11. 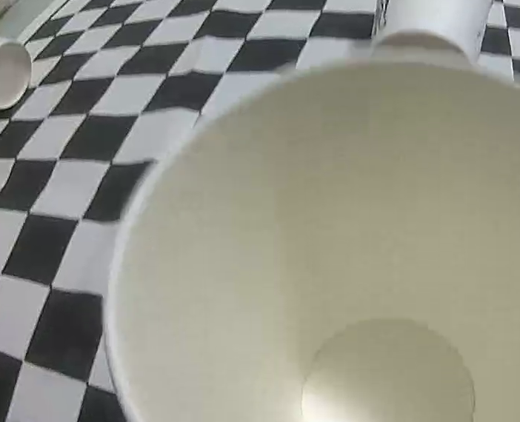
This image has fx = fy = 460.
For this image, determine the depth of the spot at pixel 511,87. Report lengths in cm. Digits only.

7.5

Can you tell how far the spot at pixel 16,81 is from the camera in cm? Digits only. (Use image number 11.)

33.5

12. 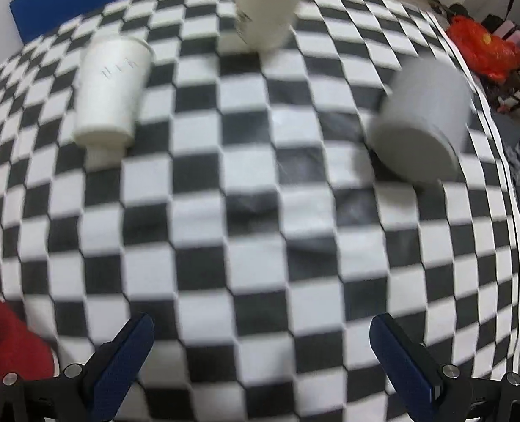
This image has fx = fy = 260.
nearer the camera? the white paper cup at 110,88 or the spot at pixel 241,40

white paper cup at 110,88

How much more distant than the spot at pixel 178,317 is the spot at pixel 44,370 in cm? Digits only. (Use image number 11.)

10.8

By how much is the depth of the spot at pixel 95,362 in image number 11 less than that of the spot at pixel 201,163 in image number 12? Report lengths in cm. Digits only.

2.9

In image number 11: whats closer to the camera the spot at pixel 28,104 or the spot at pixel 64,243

spot at pixel 64,243

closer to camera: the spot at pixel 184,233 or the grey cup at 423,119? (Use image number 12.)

grey cup at 423,119

